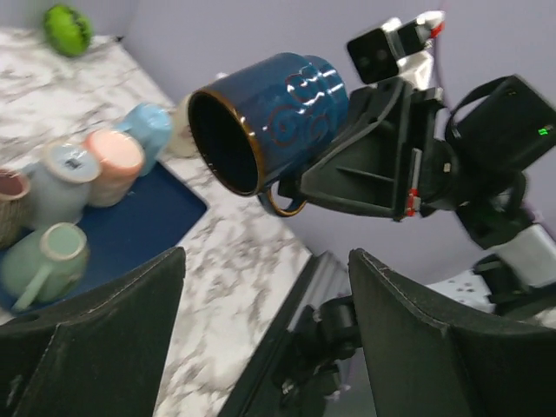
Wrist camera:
**Question:** Could you tell me whether the mug at [265, 117] would fit into a gap 4 cm wide?
**Answer:** no

**Question:** Which one is more in the foreground, the navy tray at [130, 232] or the mug at [265, 117]?
**Answer:** the mug

